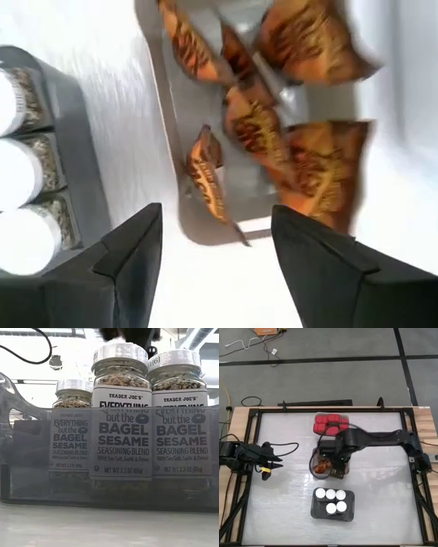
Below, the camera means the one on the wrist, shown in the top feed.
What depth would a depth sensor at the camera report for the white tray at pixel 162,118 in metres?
0.282m.
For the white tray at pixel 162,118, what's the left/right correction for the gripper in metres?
Left 0.039m.
